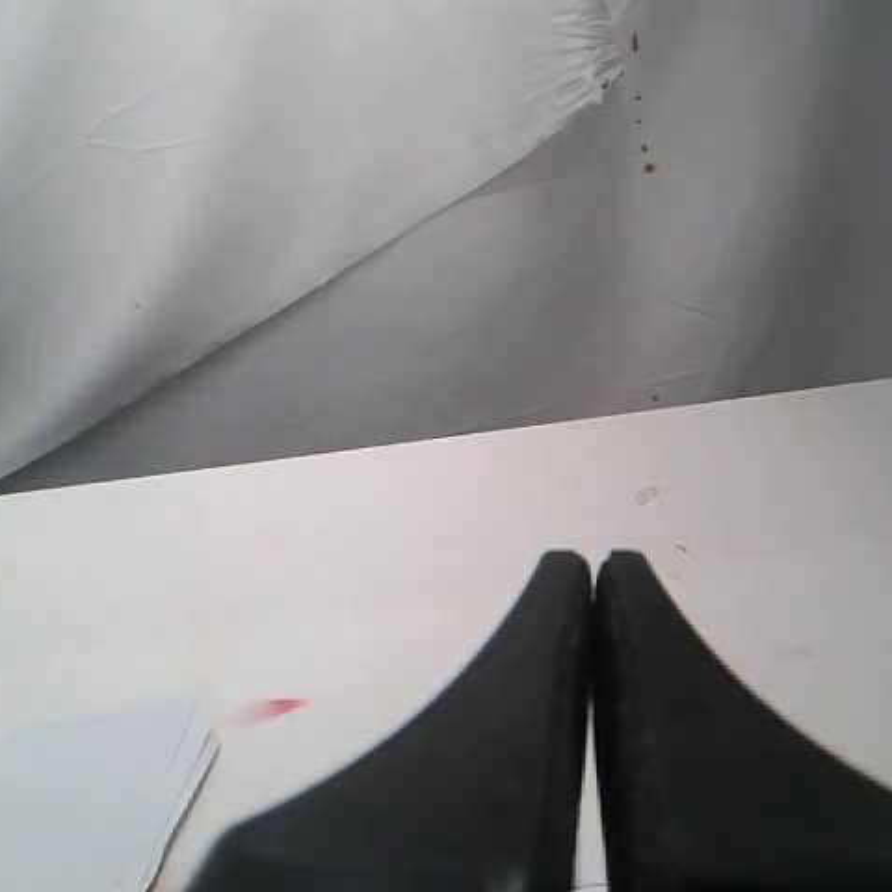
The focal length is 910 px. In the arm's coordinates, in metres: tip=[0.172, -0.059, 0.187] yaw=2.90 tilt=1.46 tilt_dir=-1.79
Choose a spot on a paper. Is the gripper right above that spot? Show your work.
Paper: pixel (88, 794)
Going straight down, the gripper lands: below the image
Error right in the image ≈ -0.239 m
Error up in the image ≈ 0.190 m
Image right, in the arm's axes = (cos(yaw), sin(yaw)) = (cos(2.90), sin(2.90)) = (-0.971, 0.239)
Image up, in the arm's axes = (-sin(yaw), cos(yaw)) = (-0.239, -0.971)
Move = error right × image right + error up × image up = -0.239 × (-0.971, 0.239) + 0.190 × (-0.239, -0.971) = (0.187, -0.242) m
Goal = tip + move = (0.172, -0.059) + (0.187, -0.242) = (0.359, -0.301) m
Length of the move = √(0.187² + (-0.242)²) = 0.306 m
Lined up (within 0.02 m)? 0.306 ≥ 0.02, so no
